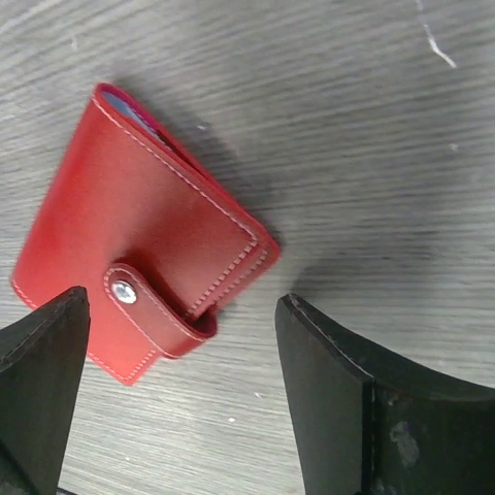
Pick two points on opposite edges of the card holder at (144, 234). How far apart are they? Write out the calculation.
Physical size ≈ 7.7 cm
Opposite edges: (53, 179), (216, 317)
Size in pixels = √((216 − 53)² + (317 − 179)²) = 214 px
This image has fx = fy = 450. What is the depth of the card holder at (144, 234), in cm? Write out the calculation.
Distance from the camera = focal length × physical size ÷ size in pixels = 450 × 7.7 ÷ 214 = 16.2 cm
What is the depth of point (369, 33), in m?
0.108
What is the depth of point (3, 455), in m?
0.080
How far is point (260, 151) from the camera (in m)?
0.135
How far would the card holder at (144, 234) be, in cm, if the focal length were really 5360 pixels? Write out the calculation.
Distance from the camera = focal length × physical size ÷ size in pixels = 5360 × 7.7 ÷ 214 = 192.9 cm
